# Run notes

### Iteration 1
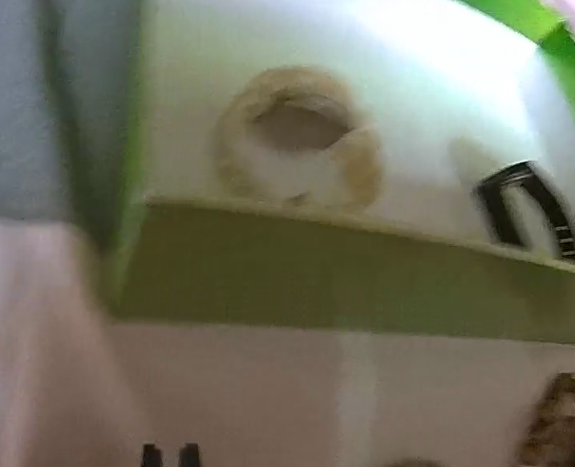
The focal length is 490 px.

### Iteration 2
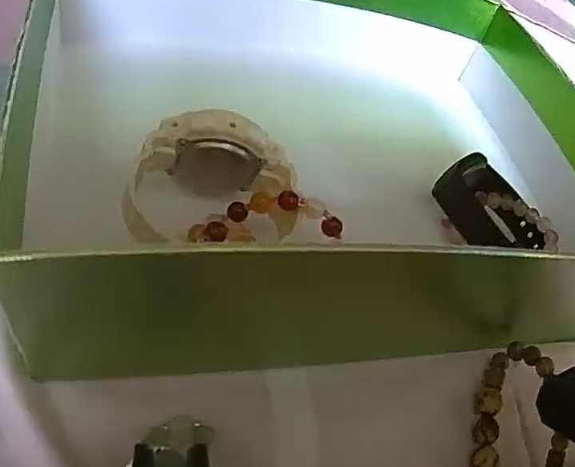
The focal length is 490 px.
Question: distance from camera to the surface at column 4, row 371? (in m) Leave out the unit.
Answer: 0.134

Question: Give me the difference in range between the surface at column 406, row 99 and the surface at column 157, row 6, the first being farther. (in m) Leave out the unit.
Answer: 0.052

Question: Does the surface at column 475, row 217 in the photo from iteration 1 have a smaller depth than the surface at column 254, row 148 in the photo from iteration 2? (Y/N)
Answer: N

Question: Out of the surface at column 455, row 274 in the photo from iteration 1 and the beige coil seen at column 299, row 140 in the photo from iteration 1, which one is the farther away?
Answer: beige coil seen at column 299, row 140 in the photo from iteration 1

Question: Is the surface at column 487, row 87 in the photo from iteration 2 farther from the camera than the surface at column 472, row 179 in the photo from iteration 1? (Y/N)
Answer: Y

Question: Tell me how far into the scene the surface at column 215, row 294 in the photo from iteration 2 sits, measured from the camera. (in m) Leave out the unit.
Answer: 0.114

